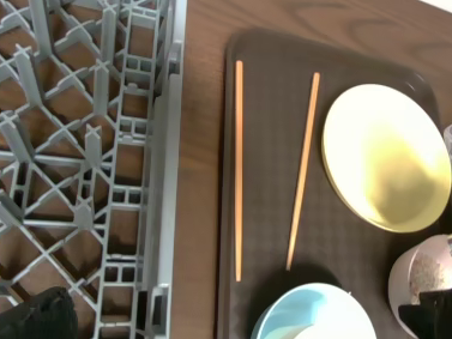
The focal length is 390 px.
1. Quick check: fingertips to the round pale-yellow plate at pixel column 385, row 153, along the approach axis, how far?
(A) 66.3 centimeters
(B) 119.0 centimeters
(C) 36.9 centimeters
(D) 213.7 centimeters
(C)
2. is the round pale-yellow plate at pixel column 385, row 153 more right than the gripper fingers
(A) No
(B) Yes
(B)
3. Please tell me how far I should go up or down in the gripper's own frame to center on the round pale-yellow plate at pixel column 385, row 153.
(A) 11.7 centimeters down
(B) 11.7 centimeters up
(A)
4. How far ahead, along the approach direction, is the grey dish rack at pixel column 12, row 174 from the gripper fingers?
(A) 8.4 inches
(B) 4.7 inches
(A)
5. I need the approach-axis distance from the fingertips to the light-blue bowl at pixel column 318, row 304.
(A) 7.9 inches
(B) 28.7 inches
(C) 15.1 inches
(A)
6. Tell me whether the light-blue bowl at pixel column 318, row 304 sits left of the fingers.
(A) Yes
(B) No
(B)
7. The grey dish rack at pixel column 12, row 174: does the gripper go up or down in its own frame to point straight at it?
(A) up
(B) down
(B)
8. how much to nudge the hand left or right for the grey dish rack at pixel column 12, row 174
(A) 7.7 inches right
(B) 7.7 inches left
(B)
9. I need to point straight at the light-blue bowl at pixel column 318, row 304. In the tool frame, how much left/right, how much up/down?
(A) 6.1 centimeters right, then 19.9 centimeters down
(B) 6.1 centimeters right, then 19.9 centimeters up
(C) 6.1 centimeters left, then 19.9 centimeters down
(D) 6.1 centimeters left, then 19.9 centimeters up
(A)
